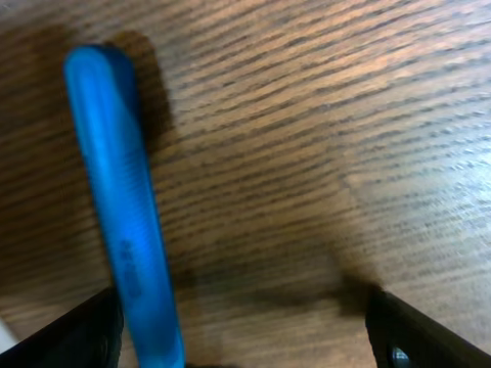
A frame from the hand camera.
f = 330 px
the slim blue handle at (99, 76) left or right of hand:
Left.
